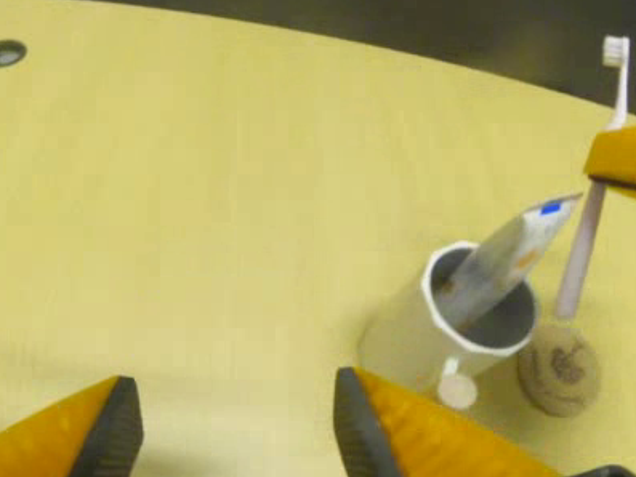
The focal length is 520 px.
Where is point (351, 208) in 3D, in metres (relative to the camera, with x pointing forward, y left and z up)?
(0.443, -0.030, 0.029)

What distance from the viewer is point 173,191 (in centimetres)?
39.6

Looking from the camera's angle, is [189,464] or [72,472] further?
[189,464]

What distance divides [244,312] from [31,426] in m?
0.243

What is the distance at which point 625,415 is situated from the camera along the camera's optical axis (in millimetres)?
386

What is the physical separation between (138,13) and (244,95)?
213 mm

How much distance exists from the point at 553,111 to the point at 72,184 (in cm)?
65.7

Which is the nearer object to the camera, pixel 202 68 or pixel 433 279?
pixel 433 279

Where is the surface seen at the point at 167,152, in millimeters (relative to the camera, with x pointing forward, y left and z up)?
(418, 130, 83)

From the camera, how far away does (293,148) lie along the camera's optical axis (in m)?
0.471

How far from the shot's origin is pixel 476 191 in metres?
0.511

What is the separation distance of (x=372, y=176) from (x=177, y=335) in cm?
25.2

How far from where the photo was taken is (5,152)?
0.361m

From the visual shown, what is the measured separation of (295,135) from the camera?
1.579 ft

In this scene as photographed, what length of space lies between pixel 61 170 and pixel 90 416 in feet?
1.028

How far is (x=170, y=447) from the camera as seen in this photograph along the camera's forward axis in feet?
0.911

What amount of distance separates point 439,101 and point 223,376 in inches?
18.03

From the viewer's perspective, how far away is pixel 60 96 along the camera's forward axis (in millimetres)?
419

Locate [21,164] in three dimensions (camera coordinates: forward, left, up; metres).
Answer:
(0.359, 0.241, 0.063)

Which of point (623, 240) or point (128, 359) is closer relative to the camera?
point (128, 359)

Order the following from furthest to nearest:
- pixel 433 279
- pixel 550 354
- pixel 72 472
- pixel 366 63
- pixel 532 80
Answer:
pixel 532 80 > pixel 366 63 > pixel 550 354 > pixel 433 279 > pixel 72 472

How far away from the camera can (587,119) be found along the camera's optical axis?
0.706 m

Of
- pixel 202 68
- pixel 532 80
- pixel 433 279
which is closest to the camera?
pixel 433 279
